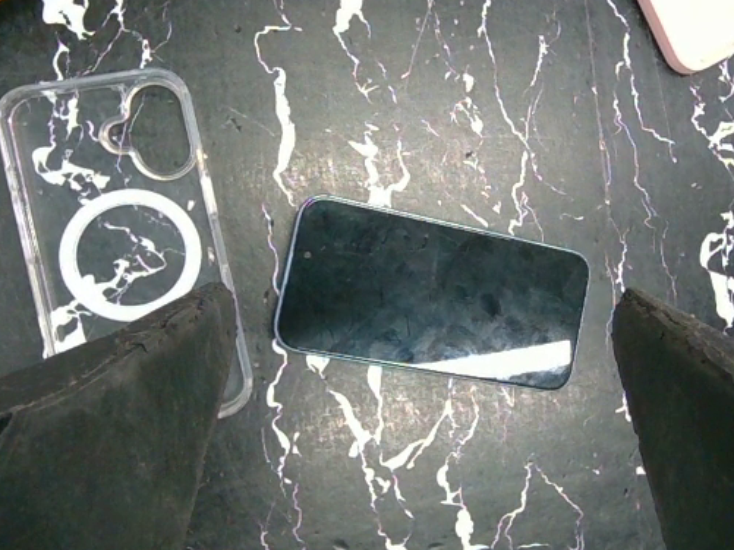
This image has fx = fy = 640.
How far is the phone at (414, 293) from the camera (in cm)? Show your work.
Actual size ~ 14.4 cm
Opposite edges: (286, 268), (579, 327)
Apparent size = sqrt((579 - 286)**2 + (327 - 268)**2) = 299 px
Distance from the camera = focal length * actual size / apparent size = 640 * 14.4 / 299 = 30.8 cm
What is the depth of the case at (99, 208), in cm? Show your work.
Actual size ~ 7.8 cm
Opposite edges: (18, 225), (210, 185)
Apparent size = sqrt((210 - 18)**2 + (225 - 185)**2) = 196 px
Distance from the camera = focal length * actual size / apparent size = 640 * 7.8 / 196 = 25.5 cm
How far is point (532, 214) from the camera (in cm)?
31.9
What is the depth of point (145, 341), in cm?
10.5
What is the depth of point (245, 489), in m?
0.28
